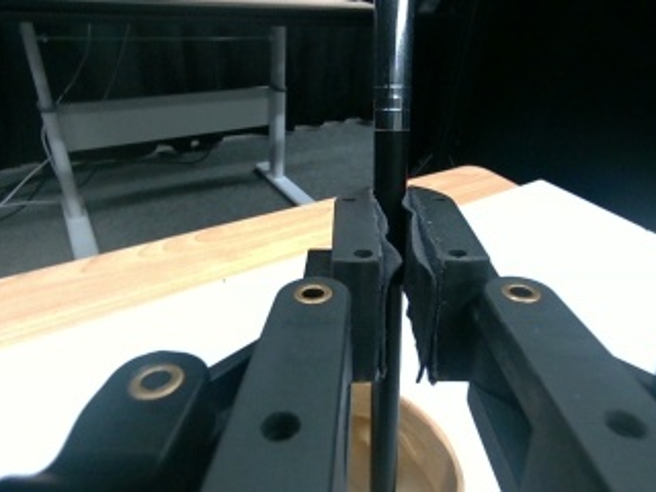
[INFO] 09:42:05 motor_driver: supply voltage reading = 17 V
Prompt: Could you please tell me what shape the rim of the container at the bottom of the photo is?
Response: Round

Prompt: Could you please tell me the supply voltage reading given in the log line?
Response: The supply voltage reading is 17 V.

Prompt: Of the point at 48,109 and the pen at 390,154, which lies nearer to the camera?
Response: pen at 390,154

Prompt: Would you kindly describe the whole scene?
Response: Two black gripper jaws are closed around, or nearly touching, a slim dark stick-like object with a shiny upper section, above a round tan container. Below them is a white surface with a light wooden edge. In the background there is a grey floor, a table with metal legs, some cables and dark curtains or walls.

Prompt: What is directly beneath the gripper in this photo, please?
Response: A white surface on a wooden tabletop

